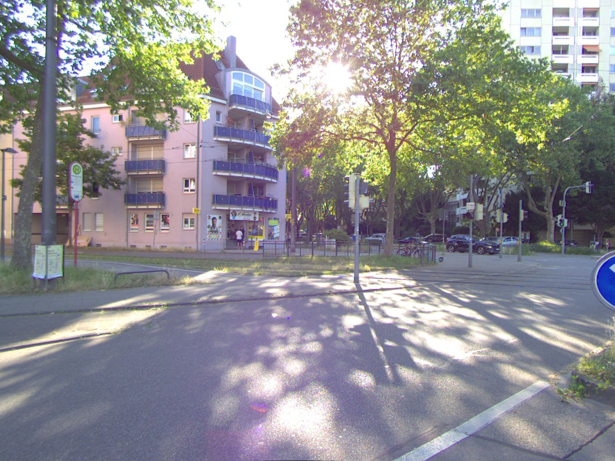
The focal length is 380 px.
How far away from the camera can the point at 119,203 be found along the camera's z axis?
32.3 metres

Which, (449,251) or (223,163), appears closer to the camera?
(449,251)

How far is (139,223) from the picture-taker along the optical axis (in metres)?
31.8

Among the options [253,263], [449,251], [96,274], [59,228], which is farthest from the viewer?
[59,228]

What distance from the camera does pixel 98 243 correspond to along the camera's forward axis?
96.2 feet

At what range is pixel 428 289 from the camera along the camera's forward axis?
10.8 meters

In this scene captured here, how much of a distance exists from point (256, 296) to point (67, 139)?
27486 mm

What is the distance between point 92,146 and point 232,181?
37.2 feet

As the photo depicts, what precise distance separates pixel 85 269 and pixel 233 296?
21.6 feet

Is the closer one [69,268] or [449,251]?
[69,268]

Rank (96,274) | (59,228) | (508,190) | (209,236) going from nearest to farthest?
(96,274)
(209,236)
(59,228)
(508,190)

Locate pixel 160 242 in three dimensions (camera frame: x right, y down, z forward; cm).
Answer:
(-1231, 94, 3134)

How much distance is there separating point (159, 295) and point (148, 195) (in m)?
24.2

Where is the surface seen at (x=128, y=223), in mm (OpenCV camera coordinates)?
(-15427, -587, 32220)

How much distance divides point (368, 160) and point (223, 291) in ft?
59.3

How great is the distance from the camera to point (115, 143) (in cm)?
3246

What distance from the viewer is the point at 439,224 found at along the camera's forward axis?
76682 millimetres

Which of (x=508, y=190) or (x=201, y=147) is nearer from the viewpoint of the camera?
(x=201, y=147)

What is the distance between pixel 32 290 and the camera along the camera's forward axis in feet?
31.5

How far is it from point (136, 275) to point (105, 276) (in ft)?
3.21

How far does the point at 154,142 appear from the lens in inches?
1264

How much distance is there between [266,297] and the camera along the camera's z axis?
9.21 metres

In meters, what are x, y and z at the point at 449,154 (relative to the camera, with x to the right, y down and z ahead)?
(7.26, -3.72, 19.51)
